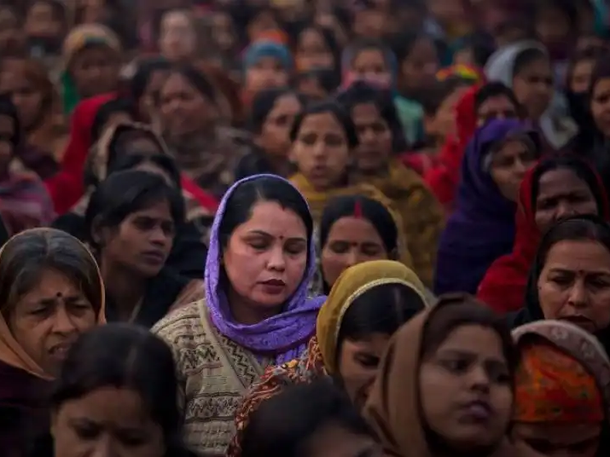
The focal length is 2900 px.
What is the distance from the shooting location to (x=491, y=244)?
1271 centimetres

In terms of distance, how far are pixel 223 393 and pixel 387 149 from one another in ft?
20.3

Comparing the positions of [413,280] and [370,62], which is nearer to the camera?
[413,280]

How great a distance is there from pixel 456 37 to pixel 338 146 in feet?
34.6

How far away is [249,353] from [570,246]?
1.19 metres

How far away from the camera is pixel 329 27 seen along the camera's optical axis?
22762mm

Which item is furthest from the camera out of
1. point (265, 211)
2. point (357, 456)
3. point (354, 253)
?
point (354, 253)

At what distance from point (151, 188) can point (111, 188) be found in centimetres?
16

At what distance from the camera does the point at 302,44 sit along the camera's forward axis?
69.6ft

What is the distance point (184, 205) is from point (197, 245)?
0.17m

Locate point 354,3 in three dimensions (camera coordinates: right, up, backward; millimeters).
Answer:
(424, 1927, -24827)

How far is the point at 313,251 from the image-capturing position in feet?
30.3

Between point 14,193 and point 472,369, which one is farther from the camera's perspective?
point 14,193

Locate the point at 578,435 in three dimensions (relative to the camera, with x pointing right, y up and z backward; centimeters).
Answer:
(70, -53, -744)

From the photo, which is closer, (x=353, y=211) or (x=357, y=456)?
(x=357, y=456)

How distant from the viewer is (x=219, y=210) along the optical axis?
9212 mm

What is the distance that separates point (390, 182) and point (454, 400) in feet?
24.0

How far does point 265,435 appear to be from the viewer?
6.26 m

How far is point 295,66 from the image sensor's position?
68.7 ft

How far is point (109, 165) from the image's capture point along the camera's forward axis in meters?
12.9

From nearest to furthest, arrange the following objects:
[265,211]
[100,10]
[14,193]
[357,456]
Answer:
1. [357,456]
2. [265,211]
3. [14,193]
4. [100,10]

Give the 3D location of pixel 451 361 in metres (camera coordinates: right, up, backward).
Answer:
(0.35, -0.32, -6.99)

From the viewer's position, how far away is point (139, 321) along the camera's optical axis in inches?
398
